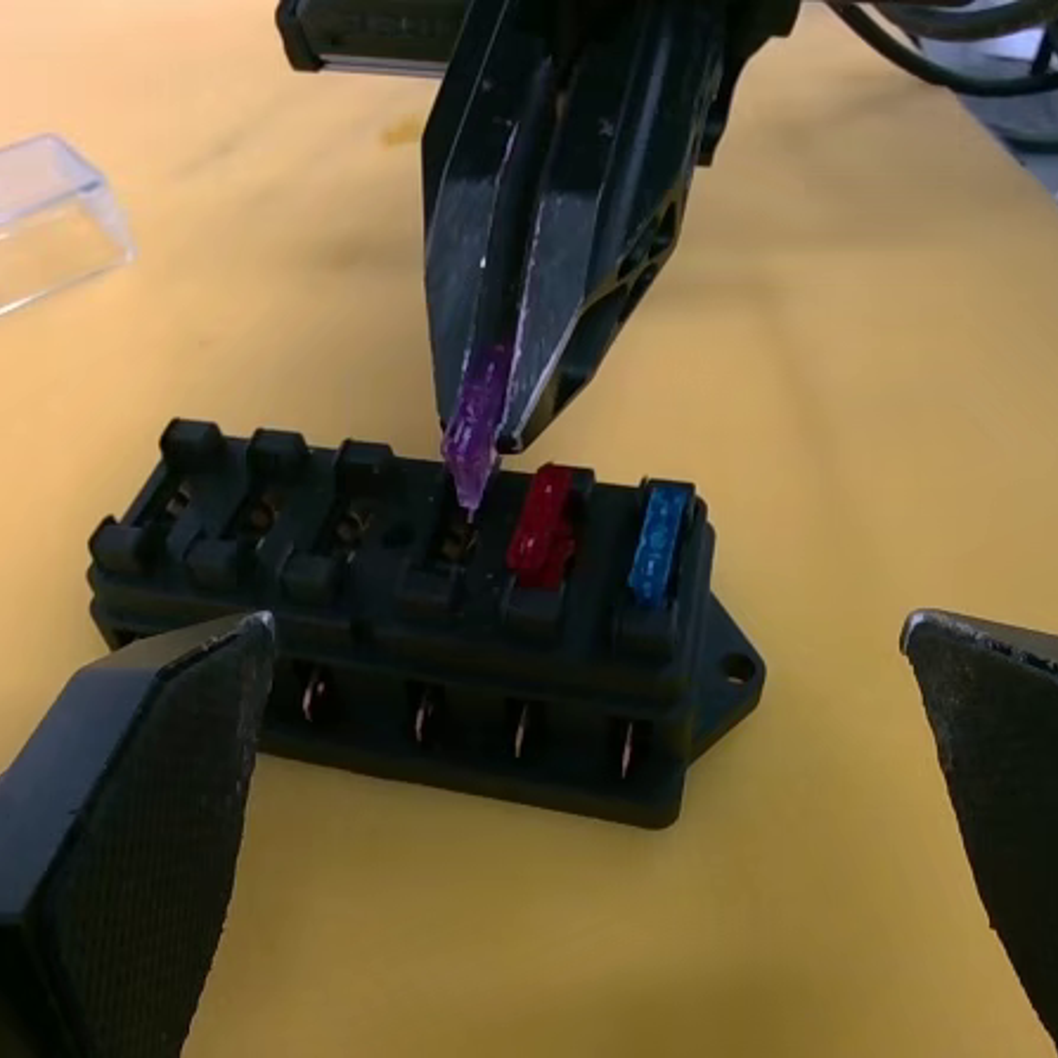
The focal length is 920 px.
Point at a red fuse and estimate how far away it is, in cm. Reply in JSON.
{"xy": [550, 521], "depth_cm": 13.1}
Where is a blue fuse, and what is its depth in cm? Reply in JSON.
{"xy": [663, 540], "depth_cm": 12.6}
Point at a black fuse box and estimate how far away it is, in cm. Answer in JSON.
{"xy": [429, 649], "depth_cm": 12.9}
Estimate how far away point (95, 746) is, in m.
0.066
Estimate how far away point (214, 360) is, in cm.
20.6
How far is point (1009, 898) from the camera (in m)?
0.082
